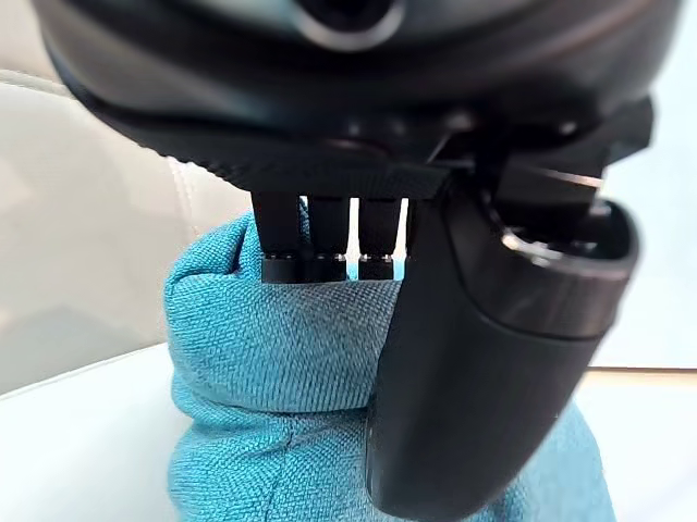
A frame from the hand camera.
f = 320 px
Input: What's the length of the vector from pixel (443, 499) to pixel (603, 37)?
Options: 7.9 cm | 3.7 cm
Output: 7.9 cm
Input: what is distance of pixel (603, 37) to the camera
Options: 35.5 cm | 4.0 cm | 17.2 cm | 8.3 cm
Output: 4.0 cm
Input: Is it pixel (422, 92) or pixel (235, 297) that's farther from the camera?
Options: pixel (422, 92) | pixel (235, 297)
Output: pixel (235, 297)
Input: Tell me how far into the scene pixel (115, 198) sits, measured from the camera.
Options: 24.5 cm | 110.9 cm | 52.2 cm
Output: 24.5 cm
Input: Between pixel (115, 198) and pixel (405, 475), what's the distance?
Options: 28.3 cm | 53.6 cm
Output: 28.3 cm
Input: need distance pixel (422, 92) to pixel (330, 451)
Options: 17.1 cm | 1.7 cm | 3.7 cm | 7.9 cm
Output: 7.9 cm
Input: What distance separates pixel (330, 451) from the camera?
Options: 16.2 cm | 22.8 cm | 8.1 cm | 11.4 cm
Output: 8.1 cm
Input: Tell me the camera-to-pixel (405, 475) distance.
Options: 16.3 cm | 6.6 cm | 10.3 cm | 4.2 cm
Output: 6.6 cm
